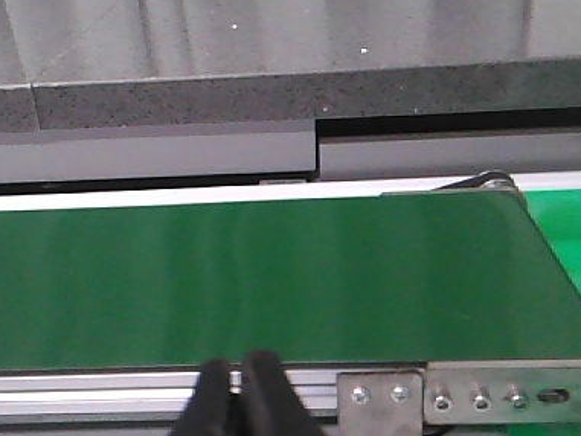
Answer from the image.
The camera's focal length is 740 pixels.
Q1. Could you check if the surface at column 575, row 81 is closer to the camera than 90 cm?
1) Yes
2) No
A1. 1

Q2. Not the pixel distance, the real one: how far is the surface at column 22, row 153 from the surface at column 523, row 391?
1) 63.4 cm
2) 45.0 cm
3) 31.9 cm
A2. 2

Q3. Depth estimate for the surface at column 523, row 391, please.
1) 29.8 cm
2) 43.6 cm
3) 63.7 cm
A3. 1

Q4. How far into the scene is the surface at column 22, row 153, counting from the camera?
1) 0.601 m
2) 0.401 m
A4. 1

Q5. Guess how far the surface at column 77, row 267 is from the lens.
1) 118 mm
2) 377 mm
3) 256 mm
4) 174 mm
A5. 2

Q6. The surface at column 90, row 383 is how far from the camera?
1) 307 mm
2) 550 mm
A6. 1

